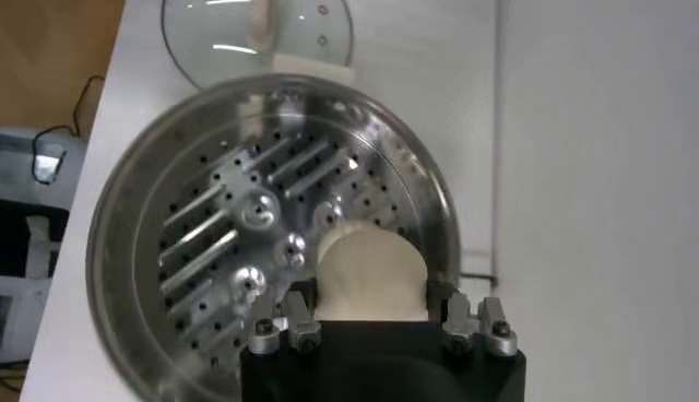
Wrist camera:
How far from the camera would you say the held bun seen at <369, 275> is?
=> 8.5 in
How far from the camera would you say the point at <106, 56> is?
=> 46.7 in
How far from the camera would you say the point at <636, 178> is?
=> 14.1 in
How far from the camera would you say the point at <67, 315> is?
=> 17.2 in
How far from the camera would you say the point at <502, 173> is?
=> 23.0 in
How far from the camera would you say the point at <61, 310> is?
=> 17.2 in
